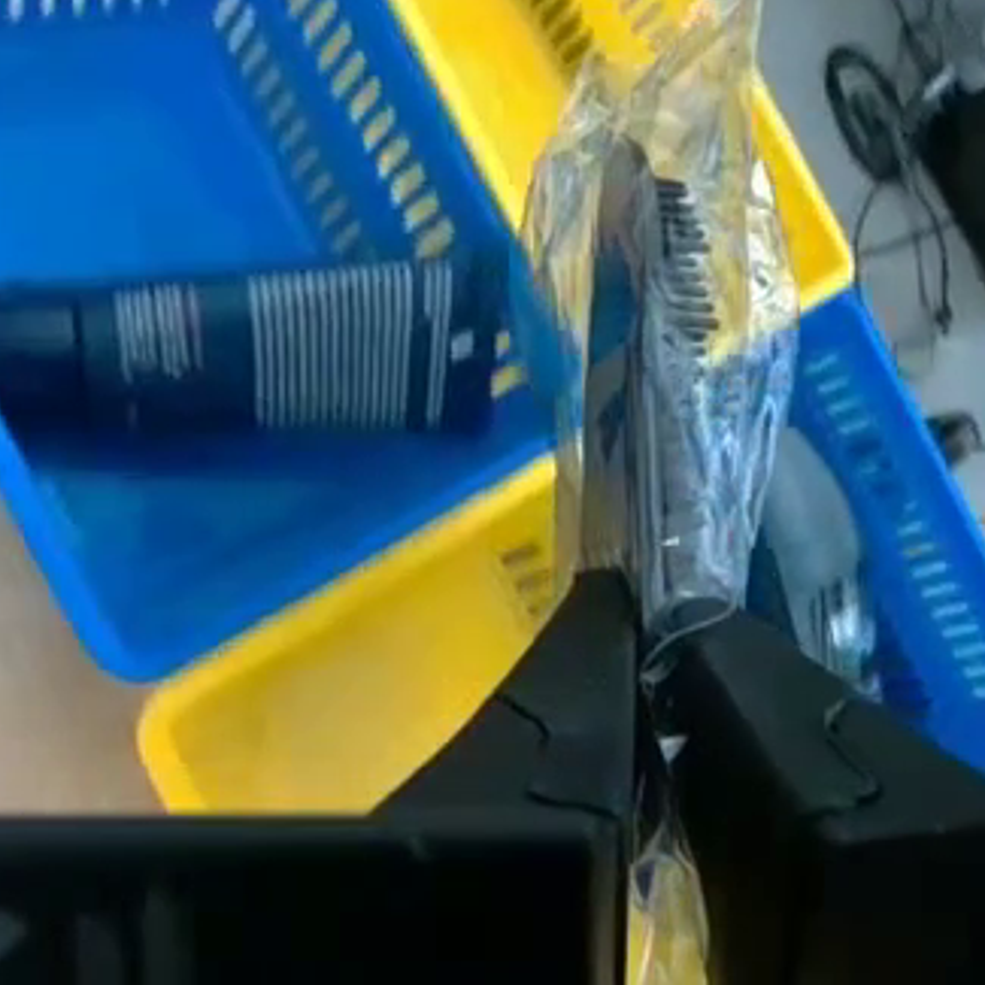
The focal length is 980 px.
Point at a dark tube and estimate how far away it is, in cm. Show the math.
Location: (237, 359)
Edge pixels: (233, 274), (236, 432)
Apparent span = √((236 - 233)² + (432 - 274)²) = 158 px
True span ≈ 3.1 cm
Depth = focal length · true span / apparent span = 980 · 3.1 / 158 = 19.2 cm
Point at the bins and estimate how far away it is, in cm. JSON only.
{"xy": [292, 168], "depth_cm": 24.1}
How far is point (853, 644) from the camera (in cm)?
26.8
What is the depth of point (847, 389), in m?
0.287
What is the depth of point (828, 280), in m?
0.271
